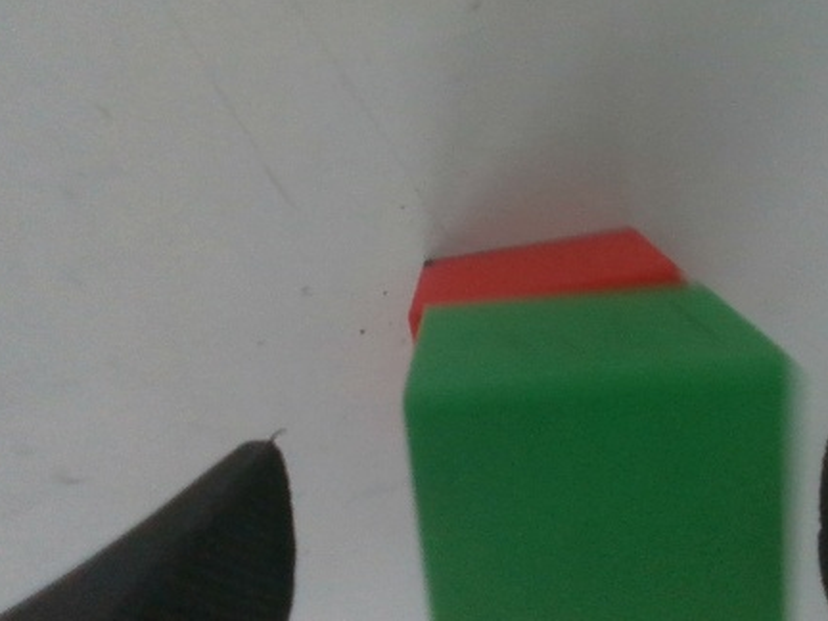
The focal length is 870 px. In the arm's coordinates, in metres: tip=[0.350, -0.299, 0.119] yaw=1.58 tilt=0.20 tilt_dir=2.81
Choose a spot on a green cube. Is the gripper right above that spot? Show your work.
Green cube: at (597, 403)
Spot straight below the gripper: (561, 477)
Offset right in the picture ≈ 0.005 m
Offset up in the picture ≈ 0.011 m
Picture right, in the arm's axes = (cos(yaw), sin(yaw)) = (cos(1.58), sin(1.58)) = (-0.009, 1.000)
Picture up, in the arm's axes = (-sin(yaw), cos(yaw)) = (-1.000, -0.009)
Move = offset right × picture right + offset up × picture up = 0.005 × (-0.009, 1.000) + 0.011 × (-1.000, -0.009) = (-0.011, 0.005) m
Goal = tip + move = (0.350, -0.299) + (-0.011, 0.005) = (0.339, -0.294) m
Length of the move = √((-0.011)² + 0.005²) = 0.012 m
Lined up (within 0.02 m)? 0.012 < 0.02, so yes
